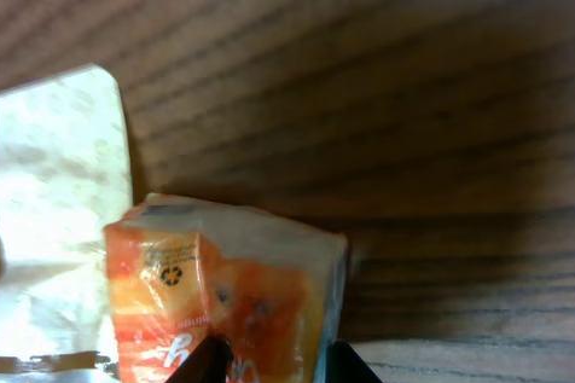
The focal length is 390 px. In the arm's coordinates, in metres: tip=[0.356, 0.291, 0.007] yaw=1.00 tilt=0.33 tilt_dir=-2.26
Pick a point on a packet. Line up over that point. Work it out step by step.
Packet: pixel (224, 271)
Where the gripper would land: (279, 359)
Error right in the image ≈ -0.010 m
Error up in the image ≈ 0.027 m
Image right, in the arm's axes = (cos(yaw), sin(yaw)) = (cos(1.00), sin(1.00)) = (0.540, 0.841)
Image up, in the arm's axes = (-sin(yaw), cos(yaw)) = (-0.841, 0.540)
Move = error right * image right + error up * image up = -0.010 * (0.540, 0.841) + 0.027 * (-0.841, 0.540) = (-0.028, 0.006) m
Target = tip + move = (0.356, 0.291) + (-0.028, 0.006) = (0.328, 0.297) m
Length of the move = sqrt((-0.028)^2 + 0.006^2) = 0.029 m
Lined up to begin with (within 0.02 m)? 0.029 >= 0.02, so no
